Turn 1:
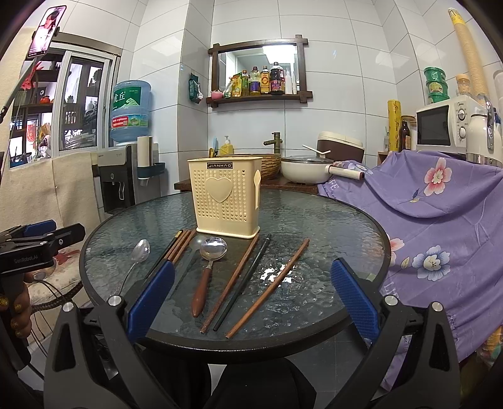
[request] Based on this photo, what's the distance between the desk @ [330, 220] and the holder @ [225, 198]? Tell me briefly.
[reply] I'd say 279 mm.
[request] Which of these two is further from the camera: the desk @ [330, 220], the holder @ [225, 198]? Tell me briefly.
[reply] The desk is further away.
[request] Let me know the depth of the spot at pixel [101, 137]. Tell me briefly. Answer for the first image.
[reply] Roughly 965 mm from the viewpoint.
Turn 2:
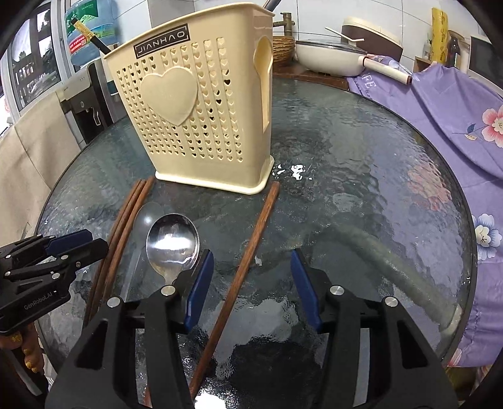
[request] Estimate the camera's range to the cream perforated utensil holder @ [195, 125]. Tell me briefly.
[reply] Close to 143 mm.
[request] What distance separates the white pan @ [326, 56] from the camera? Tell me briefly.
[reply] Roughly 472 mm.
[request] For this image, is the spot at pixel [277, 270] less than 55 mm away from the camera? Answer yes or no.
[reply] no
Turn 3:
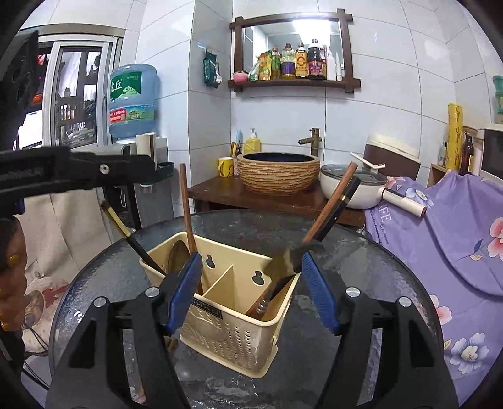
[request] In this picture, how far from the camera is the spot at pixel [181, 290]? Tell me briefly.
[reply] 77 mm, roughly.
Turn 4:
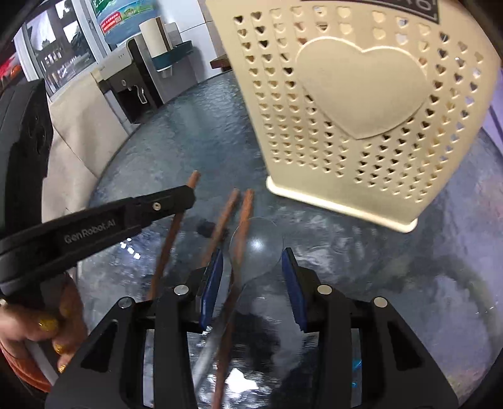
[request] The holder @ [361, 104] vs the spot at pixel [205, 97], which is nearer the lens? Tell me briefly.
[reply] The nearer one is the holder @ [361, 104].
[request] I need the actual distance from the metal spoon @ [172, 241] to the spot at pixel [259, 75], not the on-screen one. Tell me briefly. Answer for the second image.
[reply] Just about 131 mm.
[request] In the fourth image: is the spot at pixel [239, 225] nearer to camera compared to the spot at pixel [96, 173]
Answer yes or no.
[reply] yes
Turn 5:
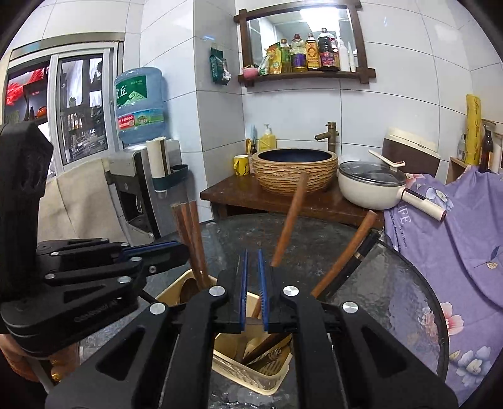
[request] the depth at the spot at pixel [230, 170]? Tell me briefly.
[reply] Its depth is about 1096 mm.
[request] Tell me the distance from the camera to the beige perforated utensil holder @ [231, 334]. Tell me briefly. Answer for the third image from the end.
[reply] I'd say 132 mm.
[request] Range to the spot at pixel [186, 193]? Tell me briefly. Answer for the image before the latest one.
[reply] Somewhere near 133 mm.
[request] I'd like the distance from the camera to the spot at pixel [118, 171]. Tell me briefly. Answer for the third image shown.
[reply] The spot at pixel [118, 171] sits about 91 mm away.
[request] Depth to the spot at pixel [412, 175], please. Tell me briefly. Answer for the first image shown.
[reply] I'd say 657 mm.
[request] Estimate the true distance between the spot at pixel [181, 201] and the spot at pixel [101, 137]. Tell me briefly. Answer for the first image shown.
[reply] My estimate is 923 mm.
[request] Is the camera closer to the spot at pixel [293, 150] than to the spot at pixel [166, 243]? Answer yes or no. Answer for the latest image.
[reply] no
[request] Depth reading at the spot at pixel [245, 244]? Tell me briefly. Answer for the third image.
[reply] Depth: 475 mm.
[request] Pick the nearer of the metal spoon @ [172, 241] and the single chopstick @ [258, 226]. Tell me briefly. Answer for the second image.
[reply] It's the metal spoon.
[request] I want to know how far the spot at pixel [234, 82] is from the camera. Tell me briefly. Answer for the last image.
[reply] Maybe 986 mm.
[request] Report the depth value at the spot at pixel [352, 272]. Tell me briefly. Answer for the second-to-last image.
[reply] Approximately 110 mm.
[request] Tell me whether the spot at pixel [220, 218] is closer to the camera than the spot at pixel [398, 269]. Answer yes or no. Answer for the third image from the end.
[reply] no
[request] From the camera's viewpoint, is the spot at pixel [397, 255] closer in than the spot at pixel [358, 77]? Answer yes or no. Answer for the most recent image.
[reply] yes
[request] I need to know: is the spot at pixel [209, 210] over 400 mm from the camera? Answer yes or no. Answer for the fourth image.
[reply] no
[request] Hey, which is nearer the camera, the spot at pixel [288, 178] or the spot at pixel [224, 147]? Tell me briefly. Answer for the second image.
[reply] The nearer one is the spot at pixel [224, 147].
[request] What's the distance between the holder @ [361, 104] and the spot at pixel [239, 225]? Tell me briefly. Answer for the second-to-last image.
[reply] Straight line: 117 mm.
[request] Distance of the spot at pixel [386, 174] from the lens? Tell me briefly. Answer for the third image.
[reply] Estimated at 693 mm.
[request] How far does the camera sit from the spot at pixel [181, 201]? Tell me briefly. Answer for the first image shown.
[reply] I'd estimate 669 mm.
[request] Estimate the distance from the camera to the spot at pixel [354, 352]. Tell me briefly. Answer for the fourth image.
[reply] Estimated at 80 mm.
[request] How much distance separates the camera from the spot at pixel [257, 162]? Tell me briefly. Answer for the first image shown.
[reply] About 356 mm from the camera.
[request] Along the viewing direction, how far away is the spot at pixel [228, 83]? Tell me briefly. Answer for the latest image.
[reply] Looks like 937 mm.
